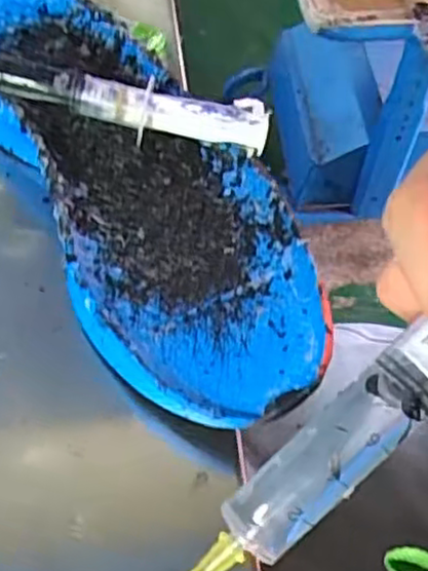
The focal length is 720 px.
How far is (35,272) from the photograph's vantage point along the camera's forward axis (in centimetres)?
31.8

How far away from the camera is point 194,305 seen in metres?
0.296

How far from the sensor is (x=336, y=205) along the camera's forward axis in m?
1.167

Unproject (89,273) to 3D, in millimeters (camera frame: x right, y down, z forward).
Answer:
(-51, -5, 297)

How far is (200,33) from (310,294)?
121.0 cm

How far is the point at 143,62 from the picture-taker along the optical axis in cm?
34.5

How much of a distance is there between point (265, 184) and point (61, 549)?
173 mm

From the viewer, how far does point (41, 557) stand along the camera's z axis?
0.256m

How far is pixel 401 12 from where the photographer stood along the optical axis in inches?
35.20

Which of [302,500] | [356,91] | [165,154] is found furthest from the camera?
[356,91]

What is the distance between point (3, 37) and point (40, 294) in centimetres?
13.9

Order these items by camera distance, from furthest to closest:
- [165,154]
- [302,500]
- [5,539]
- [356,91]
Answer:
1. [356,91]
2. [165,154]
3. [5,539]
4. [302,500]

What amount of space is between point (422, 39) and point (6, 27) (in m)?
0.663

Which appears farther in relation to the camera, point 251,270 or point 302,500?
point 251,270

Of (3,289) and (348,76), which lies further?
(348,76)

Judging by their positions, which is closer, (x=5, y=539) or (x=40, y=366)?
(x=5, y=539)

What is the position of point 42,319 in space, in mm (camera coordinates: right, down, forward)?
(-73, 15, 306)

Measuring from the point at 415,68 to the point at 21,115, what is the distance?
2.431 feet

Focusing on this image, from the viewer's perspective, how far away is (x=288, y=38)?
4.099 ft

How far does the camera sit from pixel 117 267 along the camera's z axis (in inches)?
11.91

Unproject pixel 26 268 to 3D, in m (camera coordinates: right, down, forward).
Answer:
(-0.084, -0.008, 0.319)

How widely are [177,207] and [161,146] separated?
0.034m

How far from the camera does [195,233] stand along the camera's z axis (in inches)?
12.40
